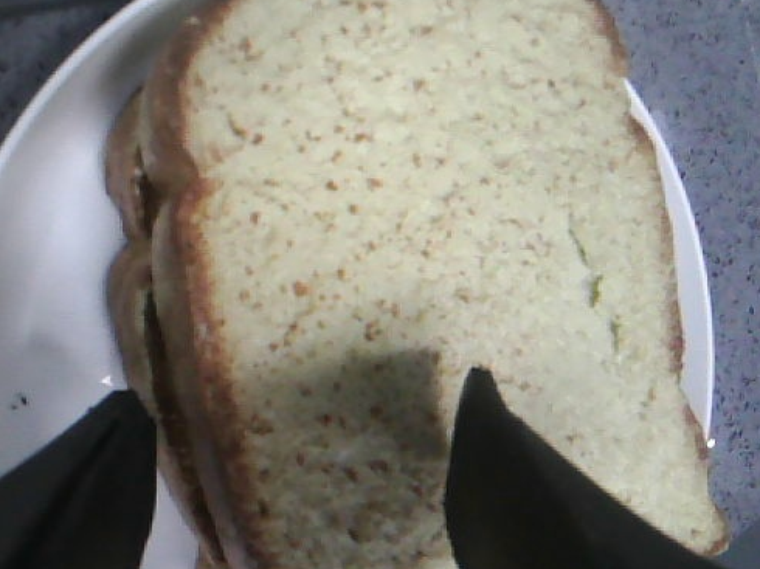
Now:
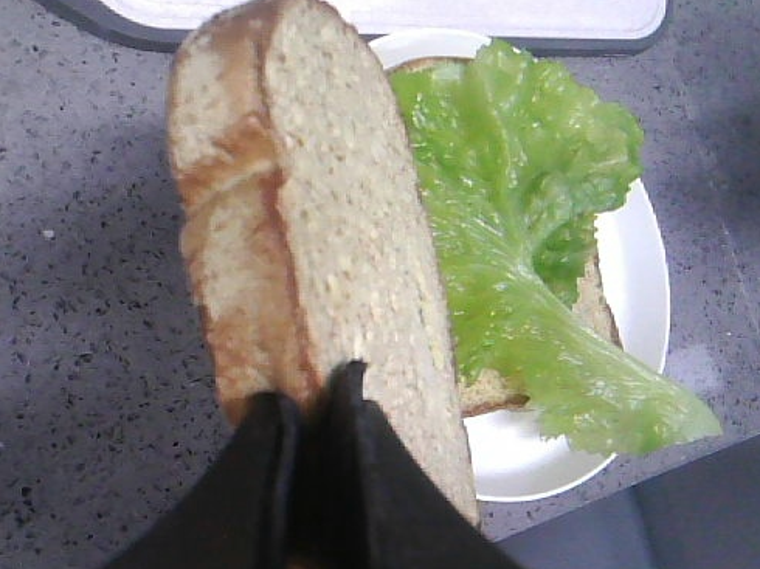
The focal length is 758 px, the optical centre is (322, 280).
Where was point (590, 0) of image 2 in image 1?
out of view
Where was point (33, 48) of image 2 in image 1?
out of view
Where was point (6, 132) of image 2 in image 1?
out of view
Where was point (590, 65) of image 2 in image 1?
out of view
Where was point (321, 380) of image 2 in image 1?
moved
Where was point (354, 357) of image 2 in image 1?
moved
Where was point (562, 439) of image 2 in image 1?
out of view
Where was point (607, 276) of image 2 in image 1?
hidden
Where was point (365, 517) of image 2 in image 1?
on the gripper
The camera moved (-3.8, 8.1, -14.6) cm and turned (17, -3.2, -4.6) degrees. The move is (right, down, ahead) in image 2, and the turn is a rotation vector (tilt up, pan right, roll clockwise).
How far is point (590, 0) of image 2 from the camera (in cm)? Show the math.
Match in image 1: out of view, so can't triangulate
Depth by eye ~ 37.2 cm
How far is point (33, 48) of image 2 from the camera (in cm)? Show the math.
Match in image 1: out of view, so can't triangulate
Depth by eye ~ 25.2 cm
